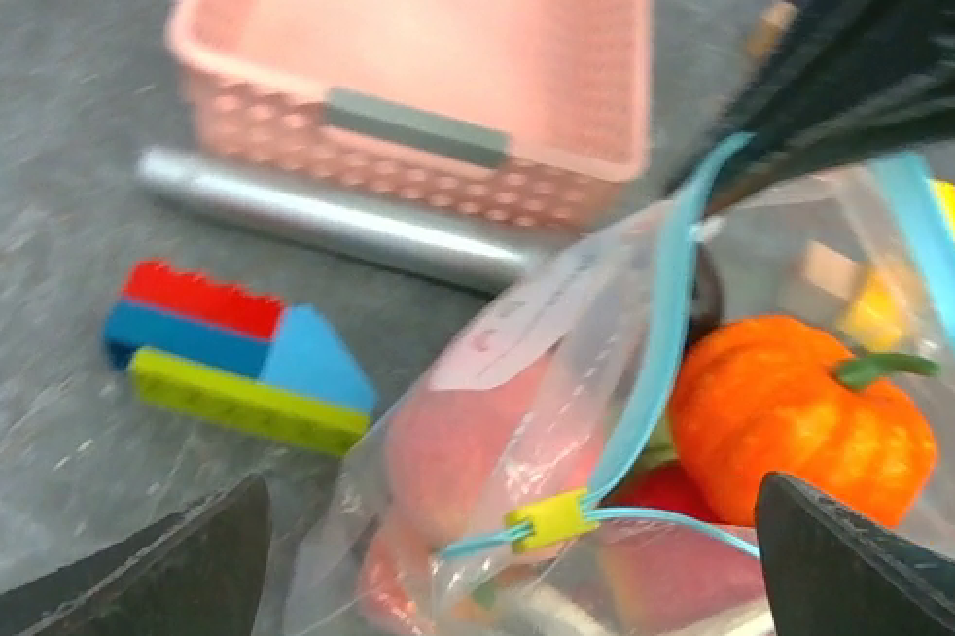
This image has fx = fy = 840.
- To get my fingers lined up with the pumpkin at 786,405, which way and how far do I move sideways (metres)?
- 0.077 m to the right
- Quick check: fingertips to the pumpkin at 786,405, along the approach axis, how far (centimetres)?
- 6.6 cm
